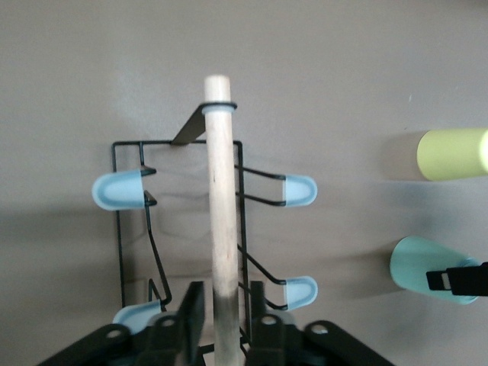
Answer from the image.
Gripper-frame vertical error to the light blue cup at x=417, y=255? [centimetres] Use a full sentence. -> For the arm to point straight at the light blue cup at x=417, y=255, its up/down shift in the gripper's own frame is 4.5 centimetres down.
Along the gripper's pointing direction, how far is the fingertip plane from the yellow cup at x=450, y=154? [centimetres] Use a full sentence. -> The gripper's remaining advance to be level with the yellow cup at x=450, y=154 is 21.5 centimetres.
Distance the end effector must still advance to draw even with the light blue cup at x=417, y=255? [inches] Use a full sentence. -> The remaining forward travel before the fingers are even with the light blue cup at x=417, y=255 is 8.2 inches.
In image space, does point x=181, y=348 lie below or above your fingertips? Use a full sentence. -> Point x=181, y=348 appears below the fingertips in the picture.
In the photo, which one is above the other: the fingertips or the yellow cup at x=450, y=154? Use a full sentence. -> The yellow cup at x=450, y=154 appears above the fingertips in the photo.
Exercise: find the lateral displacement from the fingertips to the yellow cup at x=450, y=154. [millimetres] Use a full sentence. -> The lateral shift required before the jaws line up with the yellow cup at x=450, y=154 is 268 millimetres right.
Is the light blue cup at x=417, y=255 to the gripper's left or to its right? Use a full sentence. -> To center on the light blue cup at x=417, y=255, the arm must translate right.
